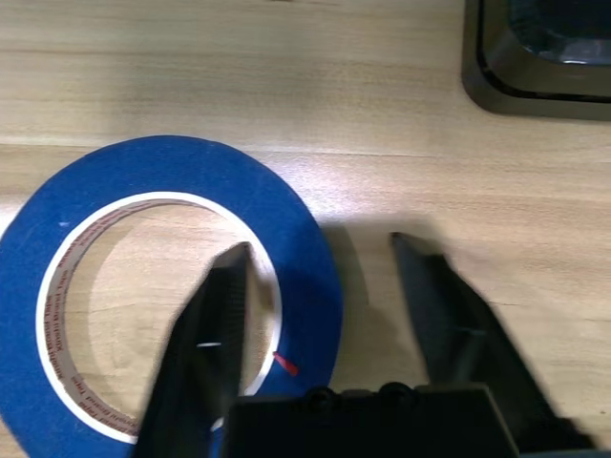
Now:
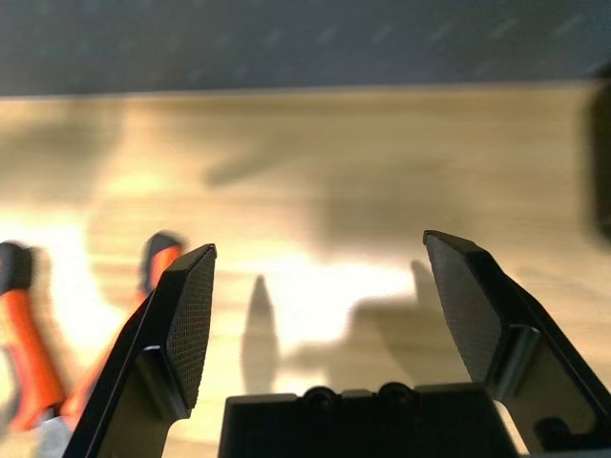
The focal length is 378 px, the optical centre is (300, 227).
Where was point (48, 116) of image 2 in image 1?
out of view
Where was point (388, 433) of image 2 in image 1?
on the gripper
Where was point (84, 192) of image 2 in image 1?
out of view
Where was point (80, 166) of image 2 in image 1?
out of view
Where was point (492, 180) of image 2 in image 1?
[371, 16]
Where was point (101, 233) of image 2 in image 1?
out of view
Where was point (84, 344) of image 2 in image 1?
out of view
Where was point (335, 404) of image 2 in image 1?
on the gripper
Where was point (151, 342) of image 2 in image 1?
on the gripper
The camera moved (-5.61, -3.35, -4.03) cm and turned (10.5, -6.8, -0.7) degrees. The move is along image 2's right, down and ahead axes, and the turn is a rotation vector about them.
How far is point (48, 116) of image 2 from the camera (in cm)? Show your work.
Same point in image 1: out of view, so can't triangulate
Depth by eye ≈ 25.0 cm
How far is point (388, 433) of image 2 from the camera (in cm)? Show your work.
Same point in image 1: it moves with the camera, so can't triangulate
Depth by eye ≈ 5.9 cm
